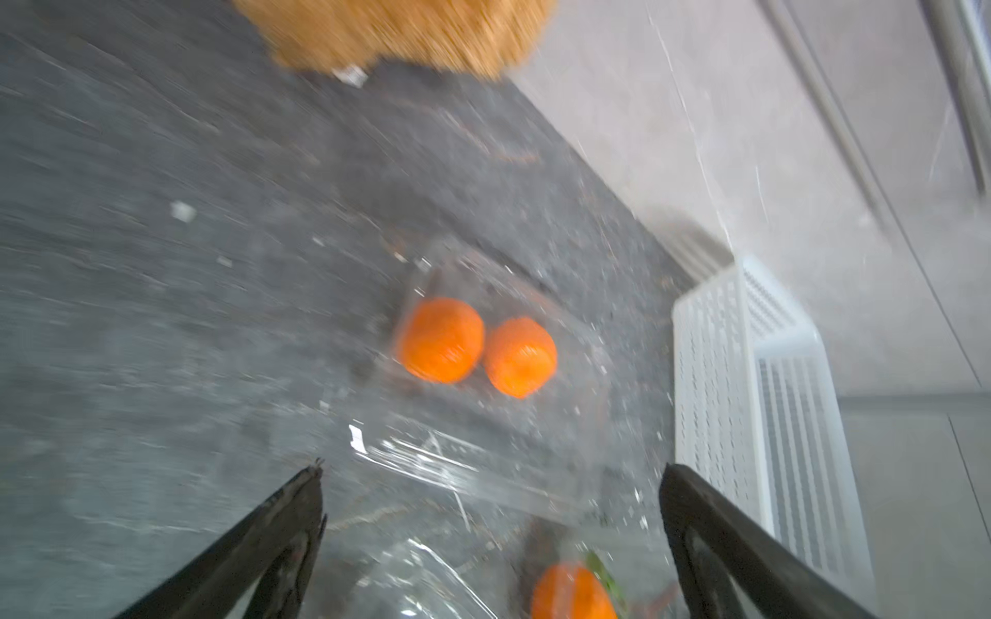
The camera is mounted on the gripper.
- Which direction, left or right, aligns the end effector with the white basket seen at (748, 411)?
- Right.
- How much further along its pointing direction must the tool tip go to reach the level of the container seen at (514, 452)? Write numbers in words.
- Fourteen centimetres.
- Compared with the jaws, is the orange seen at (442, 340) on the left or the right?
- Left.
